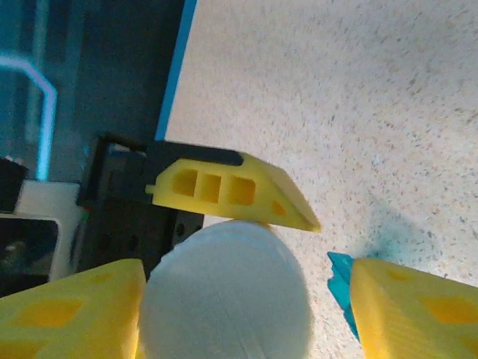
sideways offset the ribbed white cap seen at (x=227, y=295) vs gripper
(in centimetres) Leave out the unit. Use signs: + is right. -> -0.5
